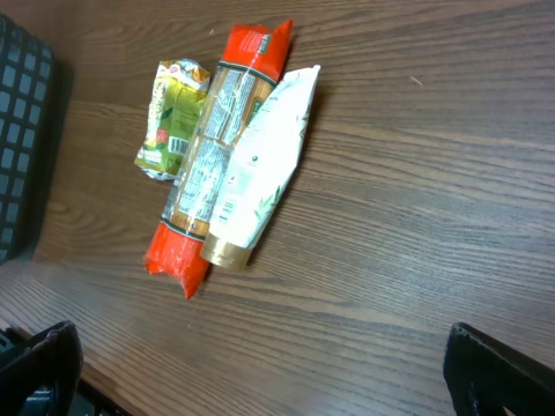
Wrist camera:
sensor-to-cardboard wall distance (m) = Cardboard wall not visible.
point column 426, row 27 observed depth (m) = 0.356
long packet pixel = column 213, row 162
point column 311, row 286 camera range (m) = 0.361
